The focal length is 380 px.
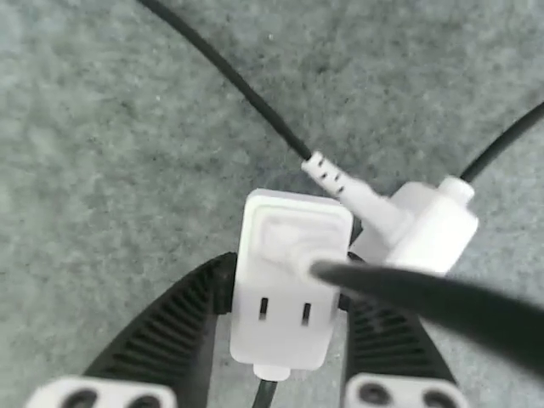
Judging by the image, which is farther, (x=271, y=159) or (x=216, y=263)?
(x=271, y=159)

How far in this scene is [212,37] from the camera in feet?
0.423

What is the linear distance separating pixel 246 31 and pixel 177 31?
23 millimetres

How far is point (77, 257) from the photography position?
148 millimetres

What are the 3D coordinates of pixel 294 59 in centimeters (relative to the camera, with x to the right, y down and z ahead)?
(0.5, -5.0, 13.3)

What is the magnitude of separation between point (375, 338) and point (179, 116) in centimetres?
9.6

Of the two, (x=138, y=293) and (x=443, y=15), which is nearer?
(x=443, y=15)

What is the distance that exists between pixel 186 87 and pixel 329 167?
57 mm

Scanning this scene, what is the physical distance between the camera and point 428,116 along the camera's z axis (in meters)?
0.144

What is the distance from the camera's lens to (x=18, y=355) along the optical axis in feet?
0.522

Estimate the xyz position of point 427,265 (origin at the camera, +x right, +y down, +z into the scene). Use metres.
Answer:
(0.048, 0.020, 0.126)

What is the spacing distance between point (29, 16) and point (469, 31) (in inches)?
5.85

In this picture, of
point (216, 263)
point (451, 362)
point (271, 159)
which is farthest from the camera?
point (451, 362)

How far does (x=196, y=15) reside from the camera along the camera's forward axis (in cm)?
12.7

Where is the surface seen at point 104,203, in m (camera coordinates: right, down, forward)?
(-0.065, 0.000, 0.142)

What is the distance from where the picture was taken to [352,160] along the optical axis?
5.75 inches

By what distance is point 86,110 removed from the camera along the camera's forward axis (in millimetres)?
132

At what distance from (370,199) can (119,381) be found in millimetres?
91

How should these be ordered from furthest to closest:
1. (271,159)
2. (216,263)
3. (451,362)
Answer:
(451,362), (271,159), (216,263)

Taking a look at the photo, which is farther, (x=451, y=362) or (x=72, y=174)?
(x=451, y=362)

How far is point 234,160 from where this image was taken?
141 mm

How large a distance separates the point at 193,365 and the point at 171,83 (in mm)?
92

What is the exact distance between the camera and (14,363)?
16.0 cm
